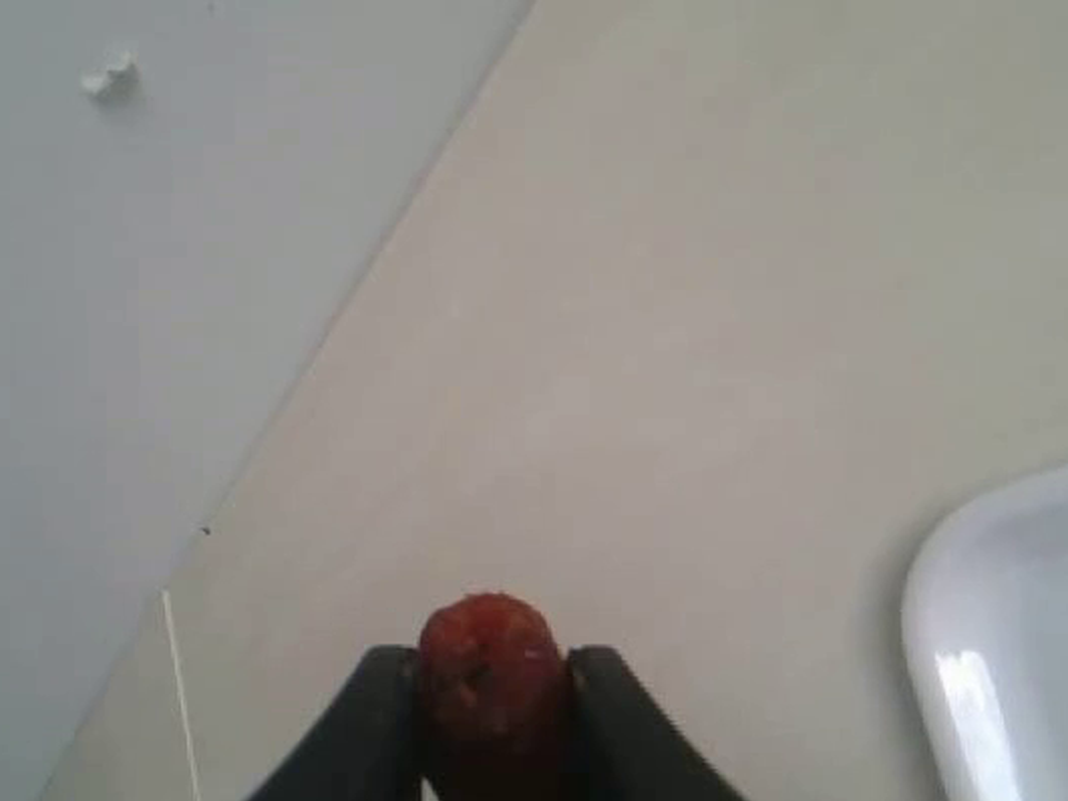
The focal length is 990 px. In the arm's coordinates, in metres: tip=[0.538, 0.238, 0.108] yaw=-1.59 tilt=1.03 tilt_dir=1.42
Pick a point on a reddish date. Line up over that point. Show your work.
Reddish date: pixel (489, 713)
Going straight down, the gripper lands at: (1061, 542)
Offset right in the picture ~ 0.013 m, ignoring height (the point only appears left of the landing spot because of the viewpoint)
Offset up in the picture ~ 0.007 m, ignoring height (the point only appears below the landing spot because of the viewpoint)
Picture right, in the arm's axes = (cos(yaw), sin(yaw)) = (cos(-1.59), sin(-1.59)) = (-0.019, -1.000)
Picture up, in the arm's axes = (-sin(yaw), cos(yaw)) = (1.000, -0.019)
Move = offset right * picture right + offset up * picture up = 0.013 * (-0.019, -1.000) + 0.007 * (1.000, -0.019) = (0.007, -0.013) m
Goal = tip + move = (0.538, 0.238) + (0.007, -0.013) = (0.545, 0.225) m
Length of the move = sqrt(0.007**2 + (-0.013)**2) = 0.015 m
Lined up before moving (within 0.02 m)? 0.015 < 0.02, so yes
